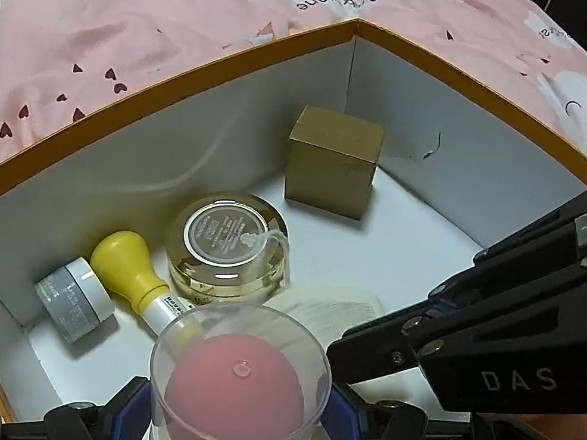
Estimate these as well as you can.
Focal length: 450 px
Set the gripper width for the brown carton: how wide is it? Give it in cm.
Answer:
5.6 cm
